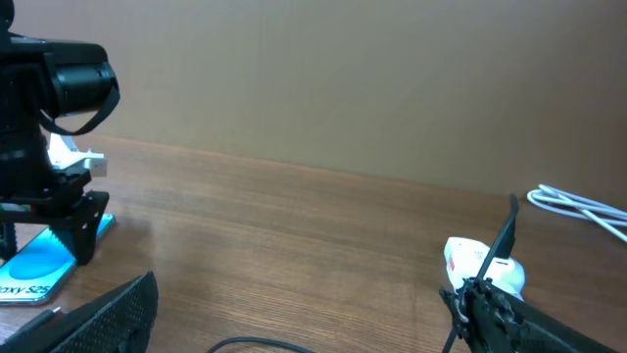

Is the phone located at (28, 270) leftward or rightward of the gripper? Left
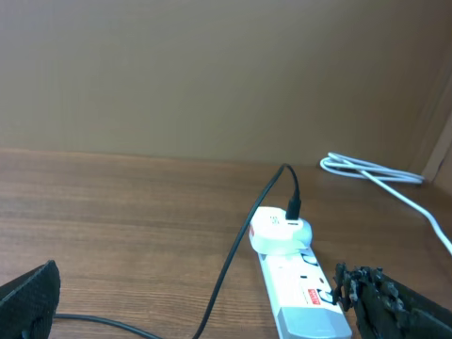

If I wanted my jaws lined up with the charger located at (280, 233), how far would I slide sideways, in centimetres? Right by 8.2 centimetres
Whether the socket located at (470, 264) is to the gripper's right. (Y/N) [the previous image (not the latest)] Y
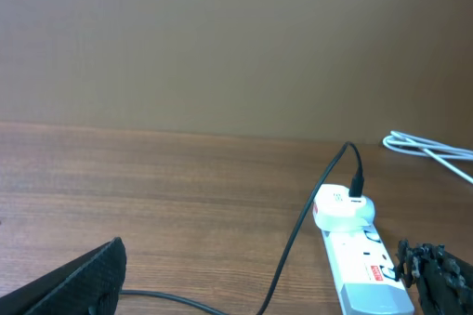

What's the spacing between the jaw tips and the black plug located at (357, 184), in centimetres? 28.0 centimetres
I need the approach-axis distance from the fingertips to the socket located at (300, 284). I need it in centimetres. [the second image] 16.5 centimetres
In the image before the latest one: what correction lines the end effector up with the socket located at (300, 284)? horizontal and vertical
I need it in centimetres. Right by 9.5 centimetres, down by 16.8 centimetres
